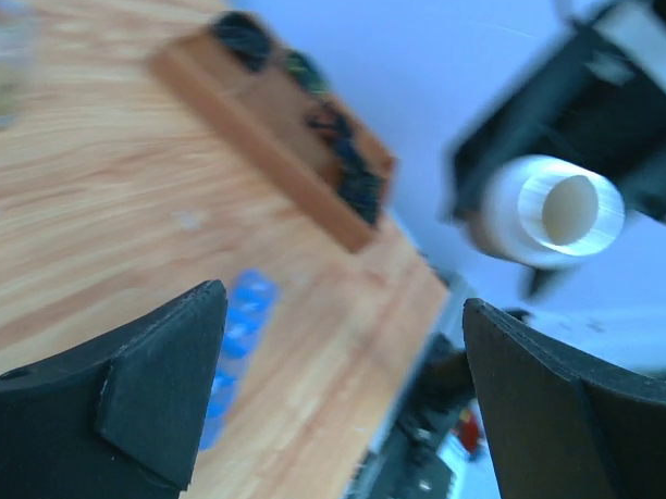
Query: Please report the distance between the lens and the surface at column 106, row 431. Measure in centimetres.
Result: The camera is 7.8 cm from the surface at column 106, row 431.
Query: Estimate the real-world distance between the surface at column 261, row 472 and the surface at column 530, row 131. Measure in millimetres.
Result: Roughly 316 mm in a straight line.
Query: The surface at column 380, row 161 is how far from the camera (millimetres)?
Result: That's 762 mm.
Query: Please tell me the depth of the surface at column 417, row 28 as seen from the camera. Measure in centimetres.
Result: Looks like 70.5 cm.
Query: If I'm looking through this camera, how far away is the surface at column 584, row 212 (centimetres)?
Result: Approximately 17.2 cm.
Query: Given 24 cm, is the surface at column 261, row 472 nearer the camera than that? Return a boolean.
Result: false
